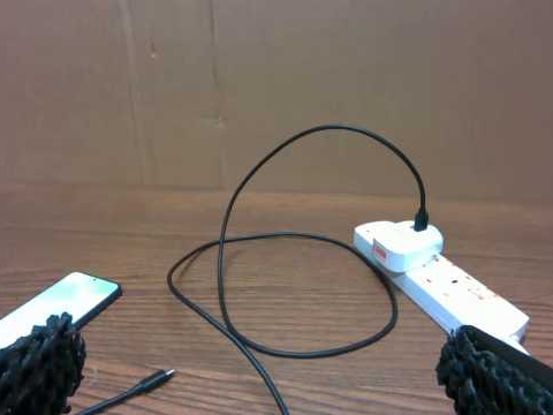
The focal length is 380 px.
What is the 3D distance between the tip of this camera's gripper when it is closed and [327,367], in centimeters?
24.5

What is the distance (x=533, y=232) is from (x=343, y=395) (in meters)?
0.389

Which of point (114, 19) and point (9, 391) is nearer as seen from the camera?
point (9, 391)

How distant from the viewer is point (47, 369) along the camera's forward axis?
0.257ft

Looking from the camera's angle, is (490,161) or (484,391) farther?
(490,161)

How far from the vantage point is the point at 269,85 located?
0.574m

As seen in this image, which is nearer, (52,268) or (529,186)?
(52,268)

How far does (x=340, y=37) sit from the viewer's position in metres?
0.533

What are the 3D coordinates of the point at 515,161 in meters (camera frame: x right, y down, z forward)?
(0.367, -0.070, 0.576)

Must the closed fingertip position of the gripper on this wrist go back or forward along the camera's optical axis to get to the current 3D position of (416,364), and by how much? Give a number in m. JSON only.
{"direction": "forward", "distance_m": 0.220}

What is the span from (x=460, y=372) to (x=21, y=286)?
46.6 cm

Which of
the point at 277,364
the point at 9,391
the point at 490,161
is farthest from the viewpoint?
the point at 490,161

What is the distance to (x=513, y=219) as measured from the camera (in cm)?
54.3

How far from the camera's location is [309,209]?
582 mm

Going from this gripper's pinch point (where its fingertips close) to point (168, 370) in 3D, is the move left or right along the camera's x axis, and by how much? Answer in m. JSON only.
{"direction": "left", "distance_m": 0.089}

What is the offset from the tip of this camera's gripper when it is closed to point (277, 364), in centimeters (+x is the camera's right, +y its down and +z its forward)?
(0.2, 9.8, 22.1)

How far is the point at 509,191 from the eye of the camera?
59.7 cm

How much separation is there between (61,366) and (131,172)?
0.627m

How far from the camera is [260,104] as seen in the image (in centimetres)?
58.8

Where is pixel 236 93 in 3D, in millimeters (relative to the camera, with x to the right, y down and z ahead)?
(-63, -178, 586)

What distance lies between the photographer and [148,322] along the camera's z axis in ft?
1.188

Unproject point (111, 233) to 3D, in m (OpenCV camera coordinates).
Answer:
(-0.233, 0.036, 0.521)

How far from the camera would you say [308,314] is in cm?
37.2

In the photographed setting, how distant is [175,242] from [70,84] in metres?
0.346

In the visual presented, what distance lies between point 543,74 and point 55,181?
81.8cm

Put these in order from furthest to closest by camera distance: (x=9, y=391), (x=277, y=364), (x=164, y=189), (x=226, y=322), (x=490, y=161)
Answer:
1. (x=164, y=189)
2. (x=490, y=161)
3. (x=226, y=322)
4. (x=277, y=364)
5. (x=9, y=391)

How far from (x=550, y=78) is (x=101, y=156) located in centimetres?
71.3
